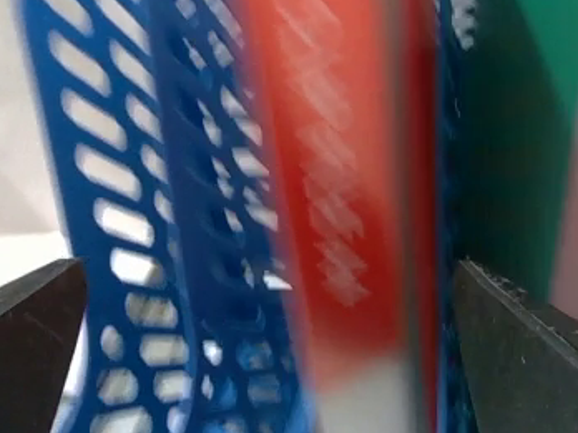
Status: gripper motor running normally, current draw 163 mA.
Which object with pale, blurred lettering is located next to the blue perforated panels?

The red object

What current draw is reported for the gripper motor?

163 mA

left or right for the blurred red folder located at (326, 130)

right

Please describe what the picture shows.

The picture is a blurred close-up of blue perforated panels beside a red item with pale markings and a dark green surface, with dark gripper fingers at the left and right edges.

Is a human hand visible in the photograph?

No, there is no human hand visible in the photograph.

